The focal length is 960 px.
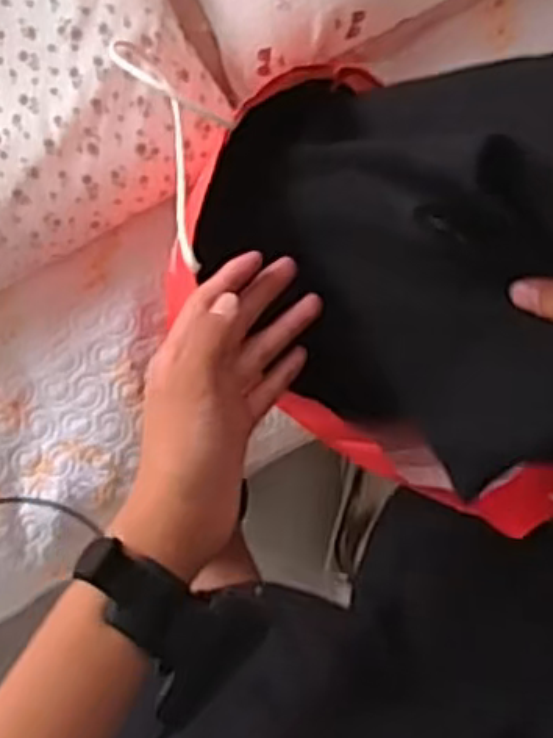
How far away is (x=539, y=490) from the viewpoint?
0.663 m

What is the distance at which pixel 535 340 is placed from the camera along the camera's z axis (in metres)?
0.531

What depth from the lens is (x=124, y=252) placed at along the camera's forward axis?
2.956 feet

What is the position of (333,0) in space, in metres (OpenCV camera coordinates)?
(0.049, -0.319, 0.806)

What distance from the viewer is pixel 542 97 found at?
48.4 cm

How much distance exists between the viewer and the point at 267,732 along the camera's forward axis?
576mm

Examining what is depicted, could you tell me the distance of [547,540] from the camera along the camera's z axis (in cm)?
135.9

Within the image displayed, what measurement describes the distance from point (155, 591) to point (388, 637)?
221mm

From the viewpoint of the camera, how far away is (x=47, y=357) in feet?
3.029

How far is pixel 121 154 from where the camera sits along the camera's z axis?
32.22 inches

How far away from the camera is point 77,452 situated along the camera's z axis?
3.077 ft

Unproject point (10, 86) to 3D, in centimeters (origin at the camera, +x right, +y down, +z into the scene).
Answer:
(-23.4, -24.8, 79.3)

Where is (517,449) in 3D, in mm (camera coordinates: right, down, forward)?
(130, 41, 569)
